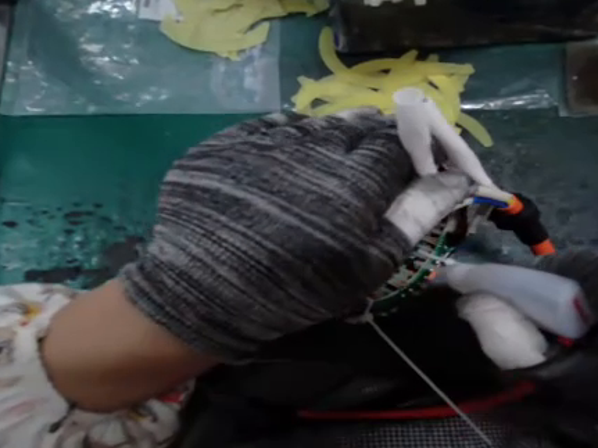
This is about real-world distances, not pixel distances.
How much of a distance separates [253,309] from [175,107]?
0.256 m

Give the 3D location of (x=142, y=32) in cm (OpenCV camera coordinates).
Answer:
(-11.4, -18.9, 36.1)

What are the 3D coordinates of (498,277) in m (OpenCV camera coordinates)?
(0.081, 0.029, 0.166)

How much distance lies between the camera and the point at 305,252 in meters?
0.135

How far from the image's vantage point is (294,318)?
147 mm

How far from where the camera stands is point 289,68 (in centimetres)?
33.1

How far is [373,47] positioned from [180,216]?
24.9cm

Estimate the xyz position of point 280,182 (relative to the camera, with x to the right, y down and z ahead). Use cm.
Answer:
(-0.5, -1.7, 13.7)

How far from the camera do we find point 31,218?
0.342m

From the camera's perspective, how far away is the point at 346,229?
0.134 metres

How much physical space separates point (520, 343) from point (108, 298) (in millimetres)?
153

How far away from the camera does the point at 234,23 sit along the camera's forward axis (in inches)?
13.61

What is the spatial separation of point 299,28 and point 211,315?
0.306 meters

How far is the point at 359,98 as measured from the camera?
0.316 metres

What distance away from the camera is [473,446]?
0.291 meters

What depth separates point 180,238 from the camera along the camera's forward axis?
0.488 feet
